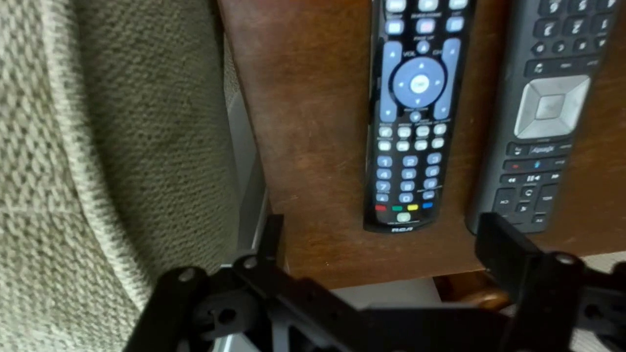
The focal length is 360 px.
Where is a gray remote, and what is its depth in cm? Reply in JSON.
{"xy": [550, 107], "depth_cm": 18.9}
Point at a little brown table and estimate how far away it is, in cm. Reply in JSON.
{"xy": [313, 122], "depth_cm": 21.7}
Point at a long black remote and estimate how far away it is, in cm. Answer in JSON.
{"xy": [411, 126], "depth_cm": 19.0}
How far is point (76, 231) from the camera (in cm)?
11.5
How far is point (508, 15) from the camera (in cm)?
17.8
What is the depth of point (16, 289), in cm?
11.9
